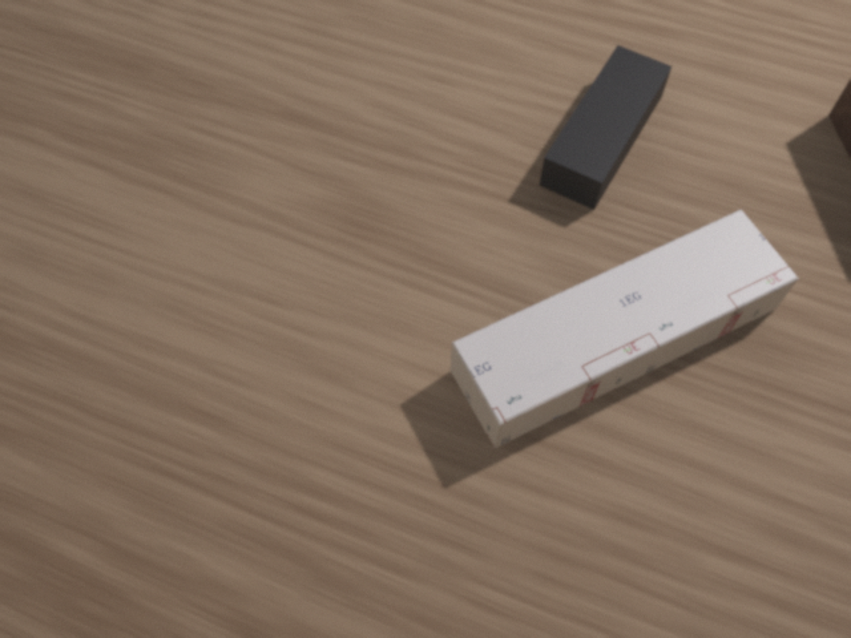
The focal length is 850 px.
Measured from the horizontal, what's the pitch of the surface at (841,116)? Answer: 90 deg
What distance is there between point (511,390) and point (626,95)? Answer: 0.176 m
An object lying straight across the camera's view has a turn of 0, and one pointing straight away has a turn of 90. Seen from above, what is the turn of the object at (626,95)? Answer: 60 deg
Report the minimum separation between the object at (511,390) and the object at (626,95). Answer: 0.045 m
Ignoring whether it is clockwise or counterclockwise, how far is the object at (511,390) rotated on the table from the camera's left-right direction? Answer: 27 deg
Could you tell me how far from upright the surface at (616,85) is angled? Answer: 90 deg
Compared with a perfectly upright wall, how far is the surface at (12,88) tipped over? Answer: 90 deg
